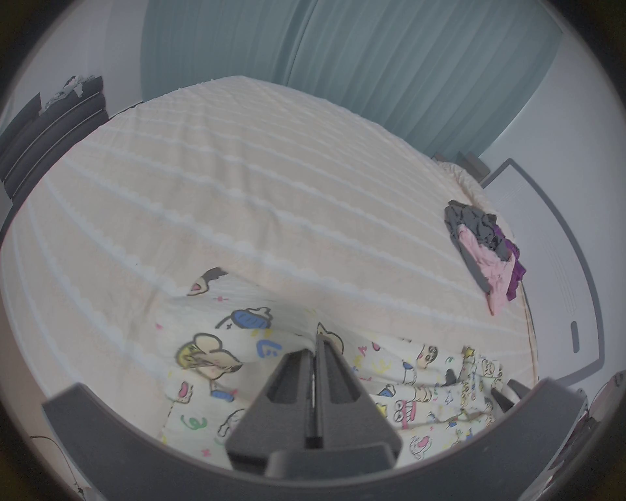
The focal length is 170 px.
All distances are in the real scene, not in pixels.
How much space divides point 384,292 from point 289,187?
222mm

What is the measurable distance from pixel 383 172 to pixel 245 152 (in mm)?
373

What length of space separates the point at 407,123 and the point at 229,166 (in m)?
1.43

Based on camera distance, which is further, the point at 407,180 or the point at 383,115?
the point at 383,115

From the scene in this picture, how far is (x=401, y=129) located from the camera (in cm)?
105.7

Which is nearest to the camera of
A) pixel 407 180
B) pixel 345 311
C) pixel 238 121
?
pixel 345 311

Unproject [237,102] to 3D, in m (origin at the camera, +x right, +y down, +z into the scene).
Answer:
(-0.254, -0.504, 0.428)

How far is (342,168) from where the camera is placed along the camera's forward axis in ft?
1.21

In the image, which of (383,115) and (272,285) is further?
(383,115)

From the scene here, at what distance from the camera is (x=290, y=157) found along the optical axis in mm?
324

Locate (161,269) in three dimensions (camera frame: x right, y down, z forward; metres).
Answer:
(-0.162, 0.020, 0.144)

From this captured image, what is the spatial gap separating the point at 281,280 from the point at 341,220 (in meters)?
0.14

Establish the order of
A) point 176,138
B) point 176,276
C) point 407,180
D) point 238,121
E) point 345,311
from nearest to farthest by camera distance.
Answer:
point 176,276
point 345,311
point 176,138
point 238,121
point 407,180

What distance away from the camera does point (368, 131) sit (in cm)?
66.1

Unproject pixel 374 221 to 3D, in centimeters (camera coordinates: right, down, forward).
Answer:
(11.4, -5.4, 30.0)

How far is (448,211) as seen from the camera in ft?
1.50

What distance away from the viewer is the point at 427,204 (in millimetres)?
452

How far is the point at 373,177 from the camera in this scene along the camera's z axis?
0.40 meters

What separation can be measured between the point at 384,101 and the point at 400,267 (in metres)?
1.35

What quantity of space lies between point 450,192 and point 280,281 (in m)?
0.89

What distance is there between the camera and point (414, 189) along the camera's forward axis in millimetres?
473

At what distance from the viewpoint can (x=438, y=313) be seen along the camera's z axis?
0.797ft

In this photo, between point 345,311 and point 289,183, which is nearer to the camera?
point 345,311
